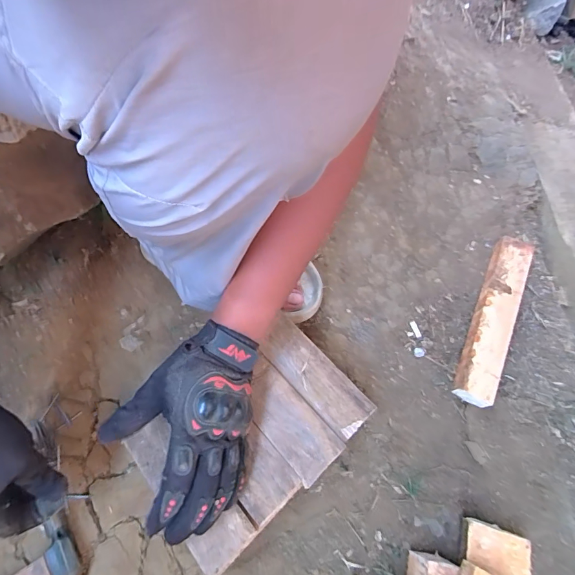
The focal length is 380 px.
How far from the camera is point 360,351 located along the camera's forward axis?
57.3 centimetres

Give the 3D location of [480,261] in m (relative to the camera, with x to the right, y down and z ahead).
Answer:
(0.317, -0.043, 0.651)

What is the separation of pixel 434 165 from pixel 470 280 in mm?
209

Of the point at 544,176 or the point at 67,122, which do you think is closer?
the point at 67,122

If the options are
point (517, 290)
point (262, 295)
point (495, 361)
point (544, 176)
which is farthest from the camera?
point (544, 176)

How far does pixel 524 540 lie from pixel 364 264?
0.386 meters

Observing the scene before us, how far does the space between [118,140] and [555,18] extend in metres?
1.191

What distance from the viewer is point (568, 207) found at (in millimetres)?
641

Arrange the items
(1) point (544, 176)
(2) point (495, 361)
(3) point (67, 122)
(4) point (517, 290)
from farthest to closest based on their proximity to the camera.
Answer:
1. (1) point (544, 176)
2. (4) point (517, 290)
3. (2) point (495, 361)
4. (3) point (67, 122)

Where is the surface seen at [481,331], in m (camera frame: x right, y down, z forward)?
(0.272, 0.062, 0.560)

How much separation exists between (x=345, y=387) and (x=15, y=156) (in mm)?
504

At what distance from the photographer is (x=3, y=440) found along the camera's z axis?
0.333m

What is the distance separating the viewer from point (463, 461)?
51.9 centimetres

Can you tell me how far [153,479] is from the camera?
0.399 m

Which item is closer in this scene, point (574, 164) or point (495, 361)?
point (495, 361)

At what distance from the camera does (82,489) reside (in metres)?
0.460

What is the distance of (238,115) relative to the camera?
132 millimetres

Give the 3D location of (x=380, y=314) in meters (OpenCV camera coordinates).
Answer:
(0.142, 0.042, 0.599)

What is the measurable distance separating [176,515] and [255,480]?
0.095 meters

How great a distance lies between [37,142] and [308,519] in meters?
0.586

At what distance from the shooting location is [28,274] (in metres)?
0.573

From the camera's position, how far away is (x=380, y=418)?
0.541 meters

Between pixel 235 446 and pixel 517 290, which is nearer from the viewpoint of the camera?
pixel 235 446
